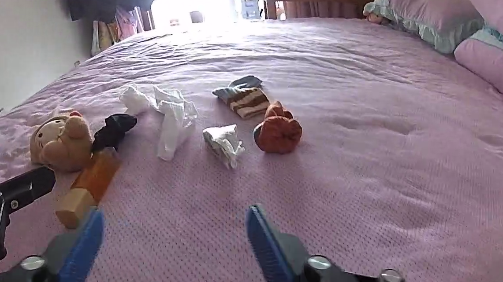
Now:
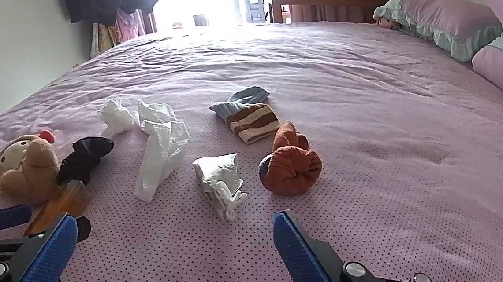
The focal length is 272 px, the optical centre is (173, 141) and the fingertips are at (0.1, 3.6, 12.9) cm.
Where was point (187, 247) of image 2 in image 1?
[202, 188]
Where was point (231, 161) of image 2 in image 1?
[232, 129]
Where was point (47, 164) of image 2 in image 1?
[84, 135]
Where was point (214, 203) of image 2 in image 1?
[221, 157]
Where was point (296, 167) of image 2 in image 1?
[281, 130]
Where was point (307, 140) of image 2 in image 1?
[291, 115]
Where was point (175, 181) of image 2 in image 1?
[189, 144]
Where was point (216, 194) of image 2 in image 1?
[222, 149]
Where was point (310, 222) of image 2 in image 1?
[293, 171]
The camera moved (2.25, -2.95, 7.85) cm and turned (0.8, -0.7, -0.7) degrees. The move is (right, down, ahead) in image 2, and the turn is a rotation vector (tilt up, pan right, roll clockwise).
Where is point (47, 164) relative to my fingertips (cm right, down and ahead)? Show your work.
Match in image 1: (84, 135)
Lens distortion: too large to triangulate
Estimated depth: about 27.5 cm
Right of the camera: about -13.9 cm
Down from the camera: about 2.6 cm
From the fingertips = (right, down, depth) - fingertips = (-13.9, 2.6, 27.5) - (0.1, 3.6, 12.9) = (-14.0, -1.0, 14.6) cm
Between the fingers? no
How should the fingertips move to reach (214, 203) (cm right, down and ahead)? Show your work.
Match in image 1: (221, 157)
Lens distortion: small
With the camera's turn undone = (221, 157) rotated by (-0.8, 0.7, 0.7) degrees = (224, 161)
Disparity in y = 161 - 203 = -42 px
Pixels from centre = 161 - 141 = 20 px
Depth = (focal length * move down - pixels from centre * move ahead) / disparity = (272 * (-2.95) - 20 * 7.85) / (-42) = (-802.4 - 157) / (-42) = -959.4 / (-42) = 22.8 cm
Right of the camera: about 3.5 cm
Down from the camera: about 5.4 cm
From the fingertips = (right, down, depth) - fingertips = (3.5, 5.4, 22.8) - (0.1, 3.6, 12.9) = (3.4, 1.8, 9.9) cm
Between the fingers? no
